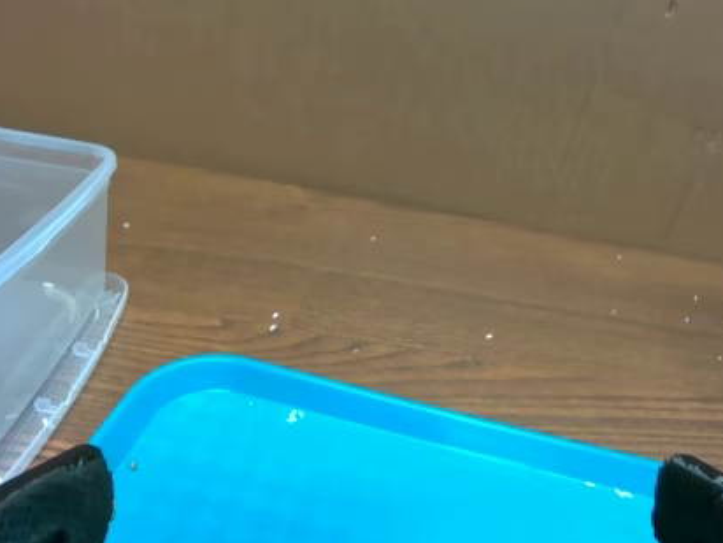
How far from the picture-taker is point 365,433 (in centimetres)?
32.6

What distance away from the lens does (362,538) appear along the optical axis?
268 millimetres

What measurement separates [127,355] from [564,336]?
32.4 centimetres

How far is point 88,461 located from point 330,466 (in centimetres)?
22.6

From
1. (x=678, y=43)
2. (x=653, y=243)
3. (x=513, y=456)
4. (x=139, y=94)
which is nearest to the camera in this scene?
(x=513, y=456)

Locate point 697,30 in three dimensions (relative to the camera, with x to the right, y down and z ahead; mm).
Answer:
(309, -221, 509)

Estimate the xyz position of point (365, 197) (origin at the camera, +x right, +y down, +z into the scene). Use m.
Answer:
(0.005, -0.079, 0.613)

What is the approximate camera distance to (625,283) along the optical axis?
55.6 cm

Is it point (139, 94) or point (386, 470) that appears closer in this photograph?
point (386, 470)

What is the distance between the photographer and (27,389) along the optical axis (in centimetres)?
29.8

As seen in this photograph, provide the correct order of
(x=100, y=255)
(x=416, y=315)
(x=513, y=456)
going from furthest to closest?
(x=416, y=315), (x=100, y=255), (x=513, y=456)

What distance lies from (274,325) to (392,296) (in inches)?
4.22

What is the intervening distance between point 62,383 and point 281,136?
1.117 feet

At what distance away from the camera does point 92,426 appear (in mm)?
301

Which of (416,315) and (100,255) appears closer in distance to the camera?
(100,255)

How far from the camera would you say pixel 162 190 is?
0.557 meters

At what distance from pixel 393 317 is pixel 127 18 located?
373 mm

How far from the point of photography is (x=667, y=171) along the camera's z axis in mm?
578

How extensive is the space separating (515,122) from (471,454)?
35.8cm

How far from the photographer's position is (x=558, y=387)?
398 mm

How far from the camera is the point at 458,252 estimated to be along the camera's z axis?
1.808ft

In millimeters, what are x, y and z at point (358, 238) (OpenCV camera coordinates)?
(-2, -31, 541)
